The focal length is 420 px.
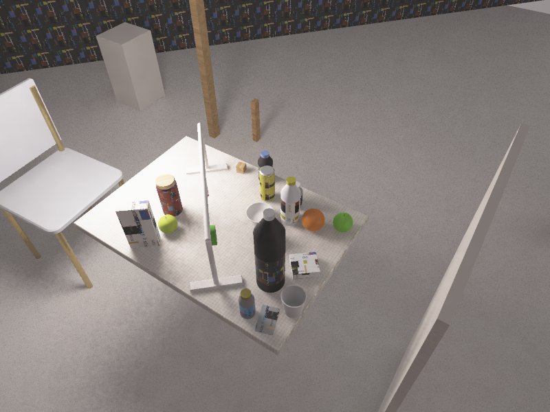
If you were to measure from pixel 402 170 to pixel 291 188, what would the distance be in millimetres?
1563

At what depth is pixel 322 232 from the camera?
1.427 metres

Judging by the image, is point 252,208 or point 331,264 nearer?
point 331,264

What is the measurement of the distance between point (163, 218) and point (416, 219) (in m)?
1.556

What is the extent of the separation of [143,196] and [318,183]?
1.310m

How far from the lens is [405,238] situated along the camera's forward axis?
91.06 inches

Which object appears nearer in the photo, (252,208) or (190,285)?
(190,285)

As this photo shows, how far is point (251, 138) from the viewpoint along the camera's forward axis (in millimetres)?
2933

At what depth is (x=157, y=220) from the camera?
147.0cm

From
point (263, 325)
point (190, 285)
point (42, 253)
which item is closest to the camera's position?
point (263, 325)

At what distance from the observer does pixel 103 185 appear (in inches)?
77.00

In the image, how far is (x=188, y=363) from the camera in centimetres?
184.3

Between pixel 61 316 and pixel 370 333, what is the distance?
1.457m

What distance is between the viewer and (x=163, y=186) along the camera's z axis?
4.493 feet

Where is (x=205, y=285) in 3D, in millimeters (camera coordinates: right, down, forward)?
(-211, 240, 1273)

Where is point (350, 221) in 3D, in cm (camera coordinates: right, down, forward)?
(24.9, 5.1, 139.0)

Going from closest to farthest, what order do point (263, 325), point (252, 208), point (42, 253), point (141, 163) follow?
point (263, 325) < point (252, 208) < point (42, 253) < point (141, 163)

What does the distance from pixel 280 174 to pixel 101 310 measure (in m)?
1.295

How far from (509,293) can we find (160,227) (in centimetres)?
171.7

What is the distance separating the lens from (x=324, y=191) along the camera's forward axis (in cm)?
257.0

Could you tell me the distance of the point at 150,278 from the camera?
2.146 meters

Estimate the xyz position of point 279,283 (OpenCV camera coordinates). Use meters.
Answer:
(0.013, 0.229, 1.246)
